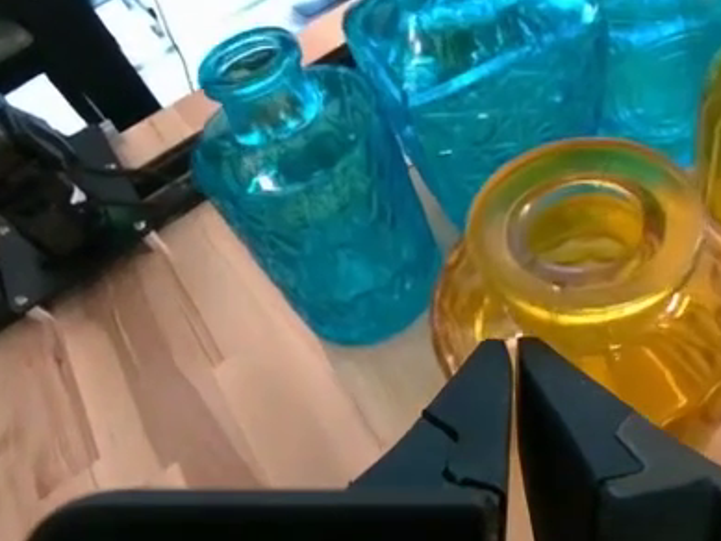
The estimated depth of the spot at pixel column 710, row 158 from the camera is 0.162 m.
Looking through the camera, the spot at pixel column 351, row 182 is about 0.181 m away.
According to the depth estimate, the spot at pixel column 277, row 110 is 0.174 m from the camera.
